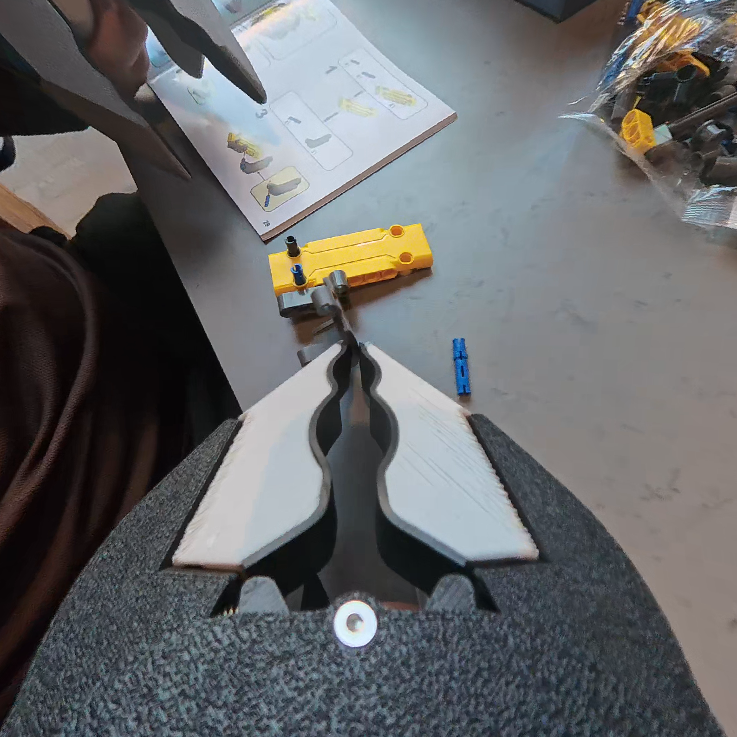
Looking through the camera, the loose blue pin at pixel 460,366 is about 15.1 cm away.
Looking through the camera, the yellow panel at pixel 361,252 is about 17.2 cm away.
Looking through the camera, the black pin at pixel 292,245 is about 16.6 cm away.
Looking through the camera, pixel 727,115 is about 16.9 cm away.
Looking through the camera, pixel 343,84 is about 23.4 cm away.
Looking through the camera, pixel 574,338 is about 15.4 cm away.
